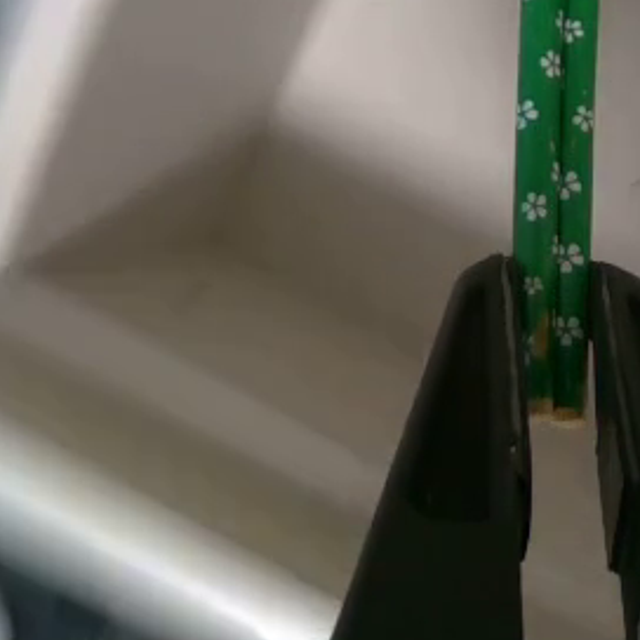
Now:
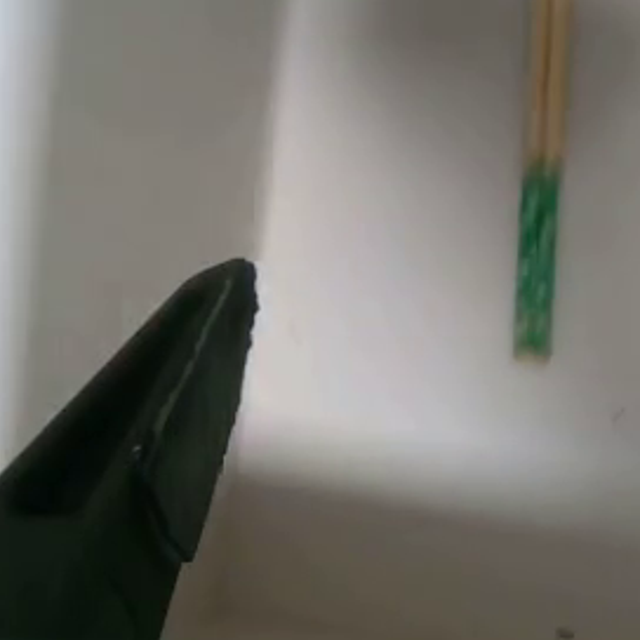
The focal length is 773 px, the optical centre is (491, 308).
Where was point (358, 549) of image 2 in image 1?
[356, 230]
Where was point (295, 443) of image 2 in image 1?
[328, 109]
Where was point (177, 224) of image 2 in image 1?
out of view
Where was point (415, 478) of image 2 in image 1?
[430, 181]
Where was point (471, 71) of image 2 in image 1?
out of view
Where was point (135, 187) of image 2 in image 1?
out of view
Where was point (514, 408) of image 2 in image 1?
hidden
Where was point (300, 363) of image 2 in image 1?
[357, 31]
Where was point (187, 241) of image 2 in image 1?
out of view
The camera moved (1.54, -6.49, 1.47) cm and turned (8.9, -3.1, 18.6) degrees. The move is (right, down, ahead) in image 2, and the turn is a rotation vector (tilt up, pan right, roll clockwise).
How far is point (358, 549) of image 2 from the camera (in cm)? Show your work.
Same point in image 1: (356, 230)
Lens distortion: small
Without the rotation = (356, 230) rotated by (-8.9, 3.1, -18.6) degrees = (400, 389)
Shift in y = 389 - 549 = -160 px
Pixels from centre = 389 - 308 = 81 px
Depth = (focal length * move down - pixels from centre * move ahead) / shift = (773 * (-6.49) - 81 * 1.47) / (-160) = (-5016.77 - 119.07) / (-160) = -5135.84 / (-160) = 32.1 cm
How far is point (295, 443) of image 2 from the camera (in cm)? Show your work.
Same point in image 1: (328, 109)
Lens distortion: small
Without the rotation = (328, 109) rotated by (-8.9, 3.1, -18.6) degrees = (340, 286)
Shift in y = 286 - 443 = -157 px
Pixels from centre = 286 - 308 = -22 px
Depth = (focal length * move down - pixels from centre * move ahead) / shift = (773 * (-6.49) - (-22) * 1.47) / (-157) = (-5016.77 - (-32.34)) / (-157) = -4984.43 / (-157) = 31.7 cm
